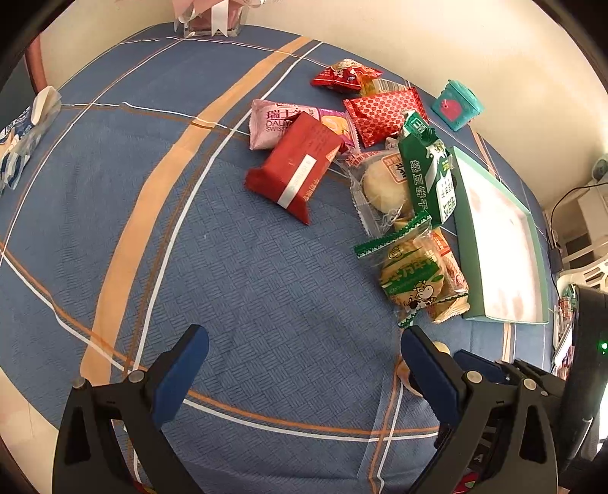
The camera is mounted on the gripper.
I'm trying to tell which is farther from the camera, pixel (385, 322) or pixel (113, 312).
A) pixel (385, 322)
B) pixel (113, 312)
A)
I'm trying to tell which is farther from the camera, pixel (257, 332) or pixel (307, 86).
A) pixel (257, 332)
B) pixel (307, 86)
B)
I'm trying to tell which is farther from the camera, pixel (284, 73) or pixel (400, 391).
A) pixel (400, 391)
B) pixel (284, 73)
B)
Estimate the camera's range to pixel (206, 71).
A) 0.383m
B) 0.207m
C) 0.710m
B)
